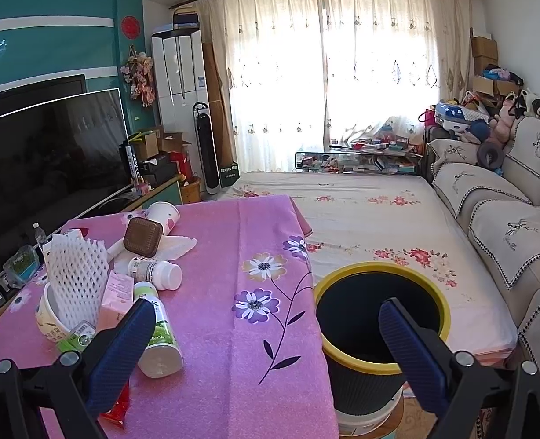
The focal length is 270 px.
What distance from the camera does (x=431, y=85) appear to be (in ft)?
7.24

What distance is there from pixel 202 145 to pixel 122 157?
31.17 inches

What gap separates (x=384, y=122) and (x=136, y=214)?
2.70 m

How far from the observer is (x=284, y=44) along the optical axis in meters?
2.42

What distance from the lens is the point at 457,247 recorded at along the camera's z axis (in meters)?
1.24

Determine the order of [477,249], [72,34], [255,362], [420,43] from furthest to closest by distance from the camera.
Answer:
[420,43]
[72,34]
[477,249]
[255,362]

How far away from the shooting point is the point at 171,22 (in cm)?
230.5

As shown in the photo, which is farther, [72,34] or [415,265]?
[72,34]

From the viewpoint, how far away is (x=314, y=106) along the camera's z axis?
106.00 inches

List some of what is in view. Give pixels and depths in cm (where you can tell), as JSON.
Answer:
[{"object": "paper cup", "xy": [162, 216], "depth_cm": 52.5}, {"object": "green-label bottle", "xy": [157, 334]}]

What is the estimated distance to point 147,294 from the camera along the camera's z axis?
1.053 ft

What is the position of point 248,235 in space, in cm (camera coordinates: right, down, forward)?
(-4.2, 3.0, 52.2)

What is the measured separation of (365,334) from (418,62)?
2809 mm

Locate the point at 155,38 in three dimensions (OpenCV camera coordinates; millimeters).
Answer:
(-1123, -1800, 2050)

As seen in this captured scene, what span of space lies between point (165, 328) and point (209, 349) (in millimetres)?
64

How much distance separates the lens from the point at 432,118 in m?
2.16

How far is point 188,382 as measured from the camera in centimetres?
24.7

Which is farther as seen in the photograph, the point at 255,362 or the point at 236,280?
the point at 236,280
